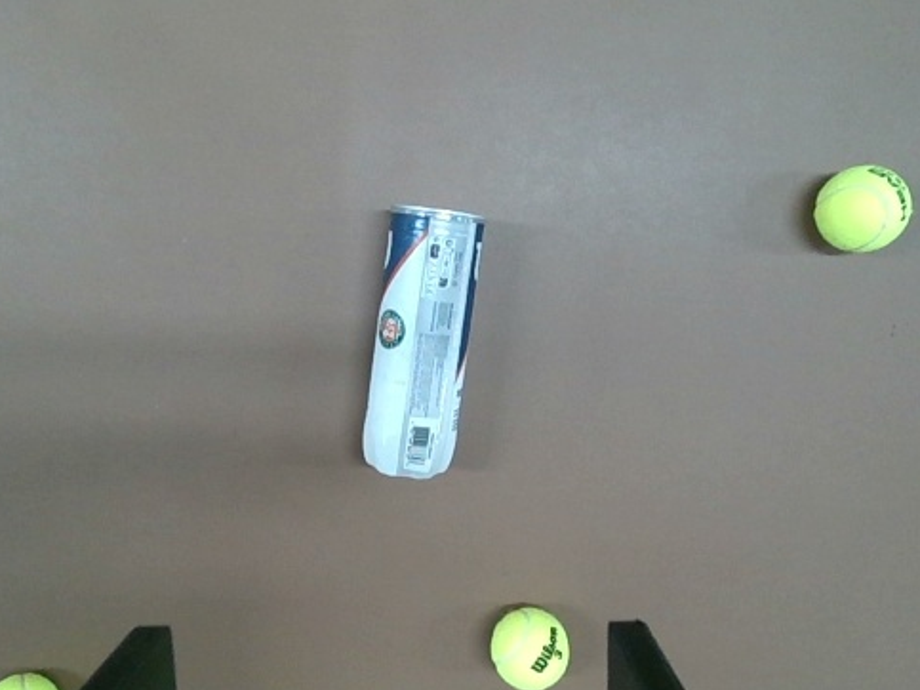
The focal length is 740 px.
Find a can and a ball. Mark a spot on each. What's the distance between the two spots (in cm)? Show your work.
Can: at (433, 248), depth ≈ 54.5 cm
Ball: at (865, 208), depth ≈ 55.2 cm
Offset in the image plane ≈ 32.8 cm
Depth offset = 55.2 − 54.5 = 0.7 cm
Distance = √(offset in the image plane² + depth offset²) = √(32.8² + 0.7²) = 32.8 cm
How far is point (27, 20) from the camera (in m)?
0.58
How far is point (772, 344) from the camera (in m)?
0.63
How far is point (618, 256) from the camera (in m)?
0.61
